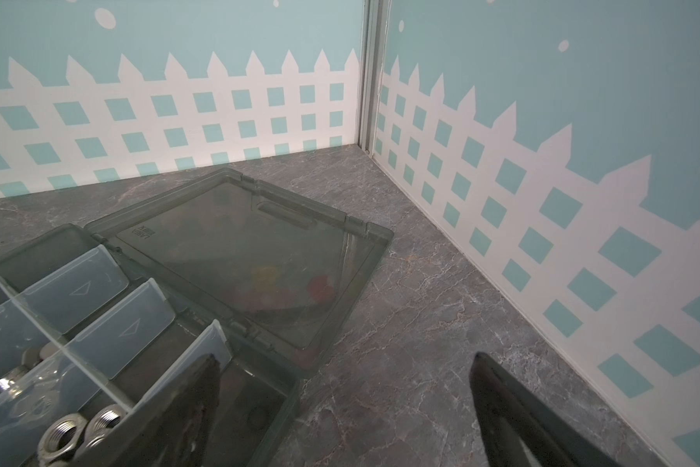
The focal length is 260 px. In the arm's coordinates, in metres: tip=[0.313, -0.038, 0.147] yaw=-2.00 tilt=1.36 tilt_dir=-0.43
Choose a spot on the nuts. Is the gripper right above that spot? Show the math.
Nuts: pixel (69, 434)
Spot straight below the gripper: (338, 466)
Offset right in the picture ≈ -0.187 m
Offset up in the picture ≈ 0.014 m
Picture right, in the arm's axes = (cos(yaw), sin(yaw)) = (cos(-2.00), sin(-2.00)) = (-0.416, -0.909)
Picture up, in the arm's axes = (-sin(yaw), cos(yaw)) = (0.909, -0.416)
Move = offset right × picture right + offset up × picture up = -0.187 × (-0.416, -0.909) + 0.014 × (0.909, -0.416) = (0.091, 0.164) m
New position = tip + move = (0.313, -0.038) + (0.091, 0.164) = (0.404, 0.126) m
Distance to move = √(0.091² + 0.164²) = 0.188 m
Lined up (within 0.02 m)? 0.188 ≥ 0.02, so no
